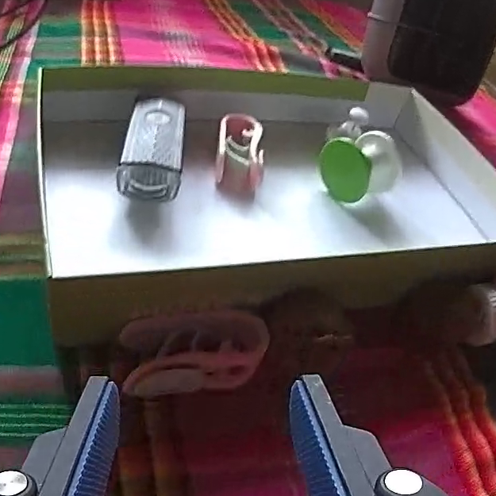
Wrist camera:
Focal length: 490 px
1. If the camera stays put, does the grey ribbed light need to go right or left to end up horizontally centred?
right
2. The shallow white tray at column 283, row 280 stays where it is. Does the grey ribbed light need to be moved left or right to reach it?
right
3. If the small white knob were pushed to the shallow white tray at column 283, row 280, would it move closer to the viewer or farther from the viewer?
closer
